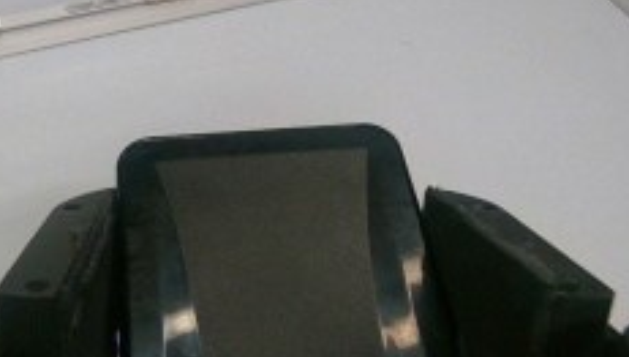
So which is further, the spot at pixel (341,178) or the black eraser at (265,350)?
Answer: The spot at pixel (341,178)
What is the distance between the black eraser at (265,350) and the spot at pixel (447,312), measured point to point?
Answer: ~2.8 centimeters
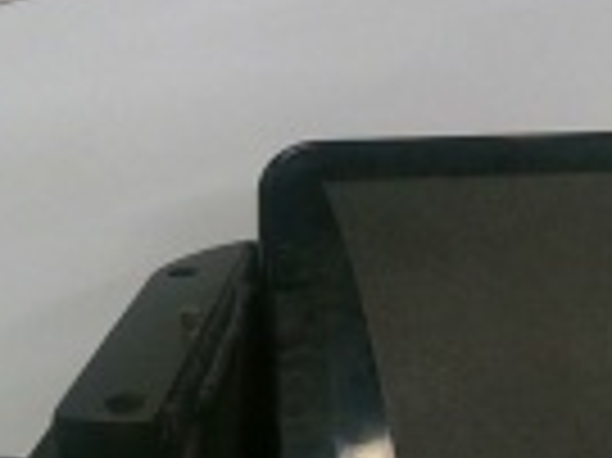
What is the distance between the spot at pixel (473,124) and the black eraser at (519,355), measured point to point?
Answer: ~6.3 centimeters
